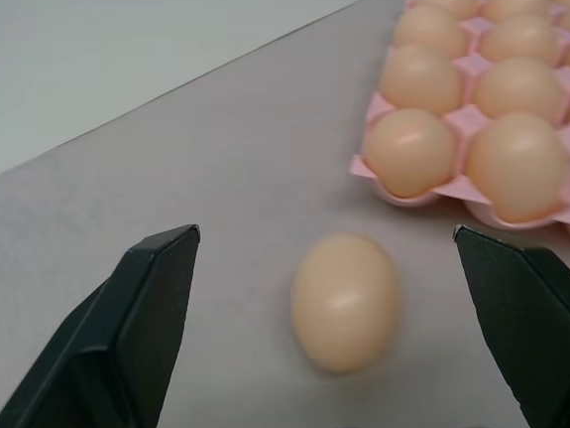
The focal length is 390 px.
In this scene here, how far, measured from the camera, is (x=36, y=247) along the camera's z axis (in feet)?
0.601

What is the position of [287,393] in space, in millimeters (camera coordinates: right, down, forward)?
(1, 62, 134)

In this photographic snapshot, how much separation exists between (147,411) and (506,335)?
0.072 metres

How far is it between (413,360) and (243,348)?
0.062m

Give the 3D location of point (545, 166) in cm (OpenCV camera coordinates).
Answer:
(10.3, -1.9, 15.1)

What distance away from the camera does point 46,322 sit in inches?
6.21

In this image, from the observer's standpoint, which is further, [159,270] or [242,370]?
[242,370]

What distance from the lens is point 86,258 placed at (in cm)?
17.8

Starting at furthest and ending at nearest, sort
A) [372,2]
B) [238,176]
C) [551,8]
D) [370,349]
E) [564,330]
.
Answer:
[372,2] → [551,8] → [238,176] → [370,349] → [564,330]

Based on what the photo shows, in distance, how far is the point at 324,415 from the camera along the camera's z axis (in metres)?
0.128

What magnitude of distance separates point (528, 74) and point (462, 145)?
4.8 cm

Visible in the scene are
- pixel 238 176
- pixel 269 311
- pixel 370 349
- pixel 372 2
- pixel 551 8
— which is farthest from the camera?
pixel 372 2

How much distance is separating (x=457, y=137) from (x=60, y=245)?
0.191 metres

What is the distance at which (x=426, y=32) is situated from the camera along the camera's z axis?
216 mm

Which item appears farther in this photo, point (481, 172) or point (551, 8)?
point (551, 8)

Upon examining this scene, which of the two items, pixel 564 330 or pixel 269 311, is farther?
pixel 269 311

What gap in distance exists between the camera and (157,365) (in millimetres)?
73

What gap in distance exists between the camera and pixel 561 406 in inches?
2.54

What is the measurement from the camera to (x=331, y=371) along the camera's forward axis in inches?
5.43

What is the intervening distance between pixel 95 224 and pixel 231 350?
0.097 m

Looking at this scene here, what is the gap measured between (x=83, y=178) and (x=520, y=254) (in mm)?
210

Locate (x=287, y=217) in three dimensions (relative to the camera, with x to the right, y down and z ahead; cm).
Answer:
(0.1, 0.2, 18.6)

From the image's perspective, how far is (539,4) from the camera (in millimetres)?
237
